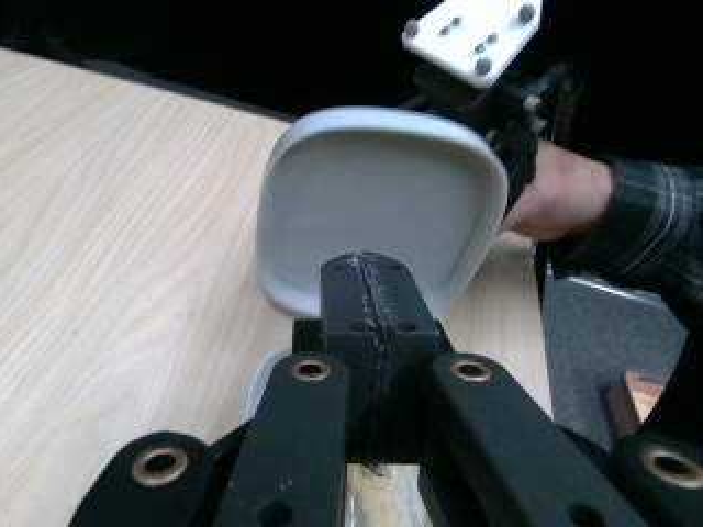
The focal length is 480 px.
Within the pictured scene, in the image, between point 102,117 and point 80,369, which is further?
point 102,117

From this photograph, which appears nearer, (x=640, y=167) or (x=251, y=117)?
(x=640, y=167)

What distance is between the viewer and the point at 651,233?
32.0 cm

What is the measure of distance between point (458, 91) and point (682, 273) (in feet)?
0.734

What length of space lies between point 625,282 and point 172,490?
1.207 ft

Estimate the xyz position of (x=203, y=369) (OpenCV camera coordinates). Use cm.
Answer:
(-8.4, 6.0, 26.3)

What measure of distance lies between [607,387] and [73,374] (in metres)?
1.188

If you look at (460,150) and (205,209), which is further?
(205,209)

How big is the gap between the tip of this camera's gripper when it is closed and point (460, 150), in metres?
0.054

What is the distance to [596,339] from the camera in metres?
1.245

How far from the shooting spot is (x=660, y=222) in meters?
0.316

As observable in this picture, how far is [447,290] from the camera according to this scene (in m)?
0.175

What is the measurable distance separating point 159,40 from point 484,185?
140.3 centimetres

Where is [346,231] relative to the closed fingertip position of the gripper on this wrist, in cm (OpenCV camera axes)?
(-0.4, -1.8, 4.4)

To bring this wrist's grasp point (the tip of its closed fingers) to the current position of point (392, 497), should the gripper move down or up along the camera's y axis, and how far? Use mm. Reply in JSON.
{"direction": "down", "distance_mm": 108}

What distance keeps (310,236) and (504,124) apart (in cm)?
13.2

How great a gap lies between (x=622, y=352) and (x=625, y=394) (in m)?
0.190

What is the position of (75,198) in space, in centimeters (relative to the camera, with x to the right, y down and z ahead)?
(-20.4, -4.8, 33.7)

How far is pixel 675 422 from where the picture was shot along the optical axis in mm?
464

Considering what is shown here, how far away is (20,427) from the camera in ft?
0.725

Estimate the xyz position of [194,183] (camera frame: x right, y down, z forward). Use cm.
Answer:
(-12.7, -6.5, 37.6)

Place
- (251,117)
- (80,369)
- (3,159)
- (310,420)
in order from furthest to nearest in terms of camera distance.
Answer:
(251,117) → (3,159) → (80,369) → (310,420)

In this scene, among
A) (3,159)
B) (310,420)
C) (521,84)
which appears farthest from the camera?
(3,159)

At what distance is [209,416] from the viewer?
24.5cm

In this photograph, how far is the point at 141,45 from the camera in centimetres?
130.0

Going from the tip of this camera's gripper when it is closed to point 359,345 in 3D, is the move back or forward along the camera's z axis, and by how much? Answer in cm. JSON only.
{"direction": "back", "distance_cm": 3.1}

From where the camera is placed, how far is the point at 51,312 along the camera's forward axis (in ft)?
0.879
